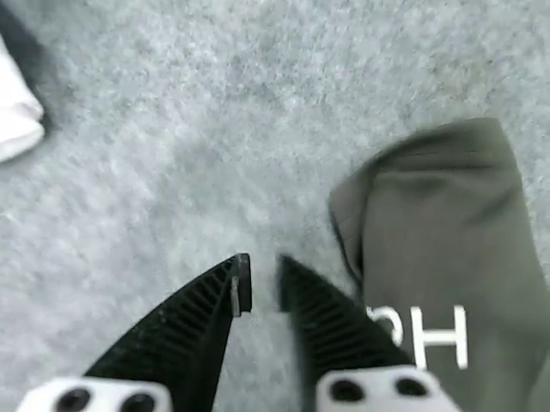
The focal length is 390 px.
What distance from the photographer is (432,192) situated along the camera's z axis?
141mm

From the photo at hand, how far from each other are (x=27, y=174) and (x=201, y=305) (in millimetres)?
84

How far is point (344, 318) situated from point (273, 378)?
0.256 feet

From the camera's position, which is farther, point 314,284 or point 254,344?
point 254,344

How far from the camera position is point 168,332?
0.302 ft

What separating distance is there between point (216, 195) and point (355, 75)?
0.220 ft

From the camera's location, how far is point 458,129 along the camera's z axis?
0.145 metres

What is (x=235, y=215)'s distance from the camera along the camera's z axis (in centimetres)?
14.6

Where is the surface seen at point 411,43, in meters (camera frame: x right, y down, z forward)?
(0.054, -0.058, 0.144)

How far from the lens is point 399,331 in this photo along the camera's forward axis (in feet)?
0.462

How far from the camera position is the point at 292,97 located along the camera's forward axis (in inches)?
5.54

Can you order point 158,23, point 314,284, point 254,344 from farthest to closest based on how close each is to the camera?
point 254,344, point 158,23, point 314,284

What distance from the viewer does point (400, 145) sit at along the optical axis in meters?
0.146

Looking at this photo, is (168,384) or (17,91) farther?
(17,91)

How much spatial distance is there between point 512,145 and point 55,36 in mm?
173

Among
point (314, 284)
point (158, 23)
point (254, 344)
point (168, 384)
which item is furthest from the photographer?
point (254, 344)

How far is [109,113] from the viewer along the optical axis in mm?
137

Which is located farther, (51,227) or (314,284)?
(51,227)

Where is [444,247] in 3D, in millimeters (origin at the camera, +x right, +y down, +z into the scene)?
(65, 17, 141)

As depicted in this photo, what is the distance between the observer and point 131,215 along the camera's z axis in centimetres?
14.2

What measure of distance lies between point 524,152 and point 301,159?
0.090 metres

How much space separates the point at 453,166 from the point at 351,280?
0.057 meters

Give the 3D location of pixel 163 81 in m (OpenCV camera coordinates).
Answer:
(-0.035, -0.041, 0.134)
